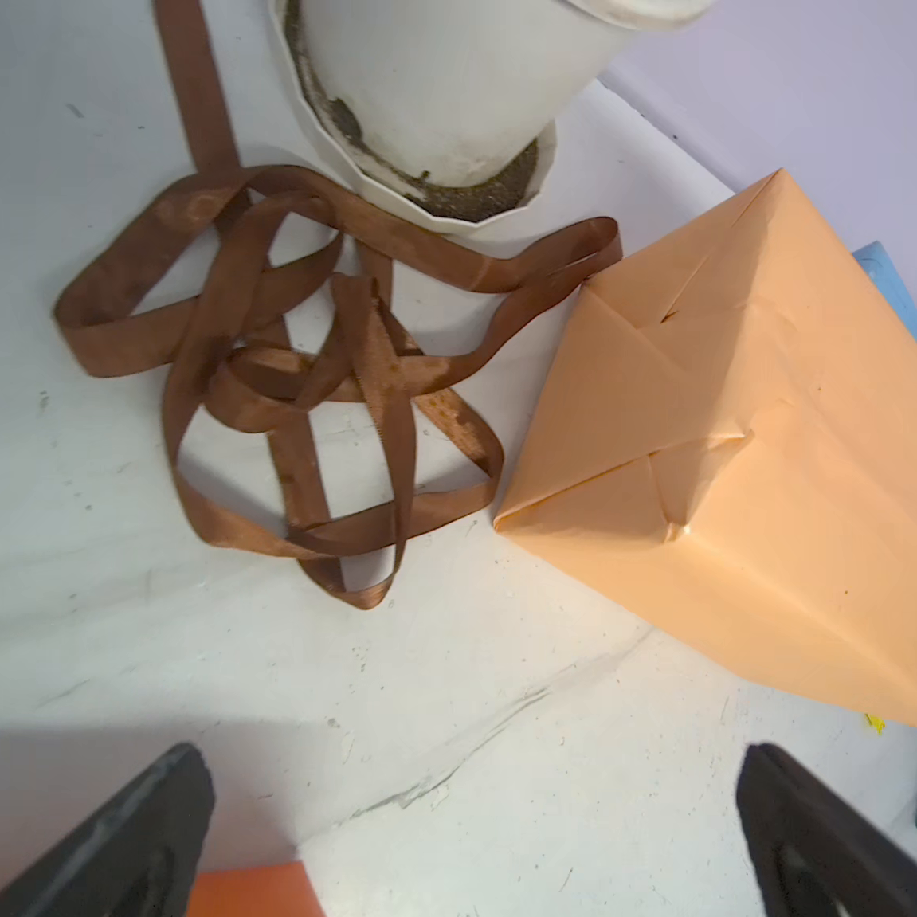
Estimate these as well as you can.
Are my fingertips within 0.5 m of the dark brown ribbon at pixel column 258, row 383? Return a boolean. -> true
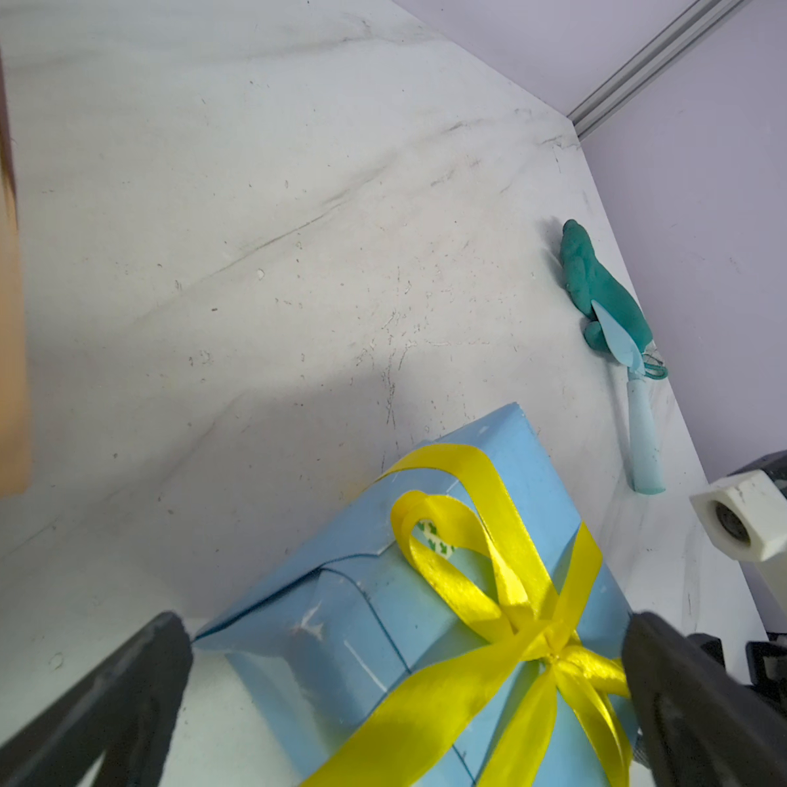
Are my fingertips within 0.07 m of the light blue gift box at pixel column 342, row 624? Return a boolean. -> true
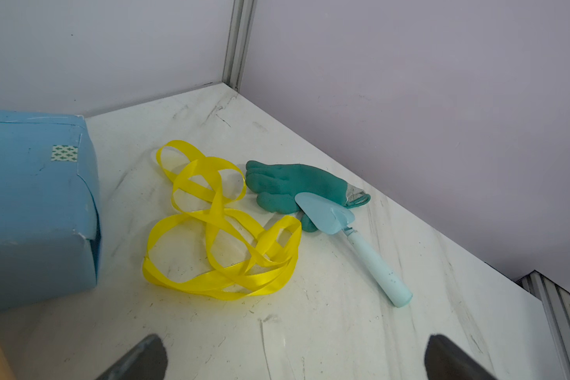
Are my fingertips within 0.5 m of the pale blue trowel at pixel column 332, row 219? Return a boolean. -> true
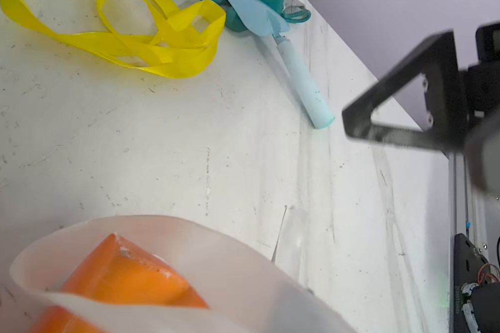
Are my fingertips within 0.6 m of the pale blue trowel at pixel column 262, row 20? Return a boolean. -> true
